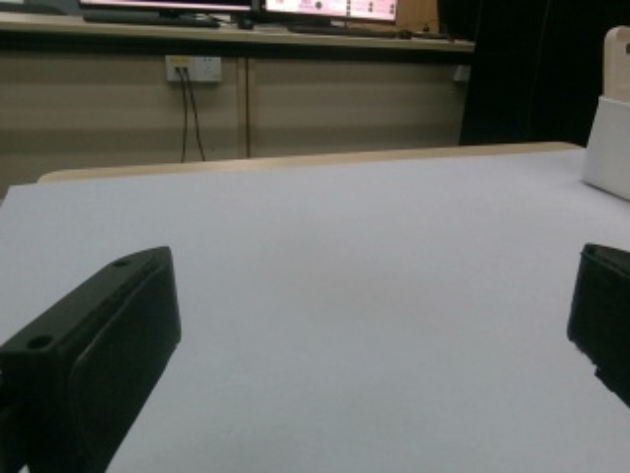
- What distance is the surface at 184,135 from the camera at?
a: 100.8 cm
b: 308.7 cm
c: 146.4 cm
d: 212.6 cm
- c
- From this vantage point, how far off is the surface at 355,239?
a: 15.8 cm
b: 149.3 cm
c: 70.6 cm
d: 33.4 cm
- d
- farther from camera: the surface at 312,152 or the surface at 174,405?
a: the surface at 312,152
b: the surface at 174,405
- a
- Of the two, the surface at 46,34 and the surface at 227,397, which one is farther back?
a: the surface at 46,34
b: the surface at 227,397
- a
- From where this photo was taken, how far away is the surface at 400,272?
a: 49.1 cm
b: 29.6 cm
c: 81.3 cm
d: 17.9 cm
- b
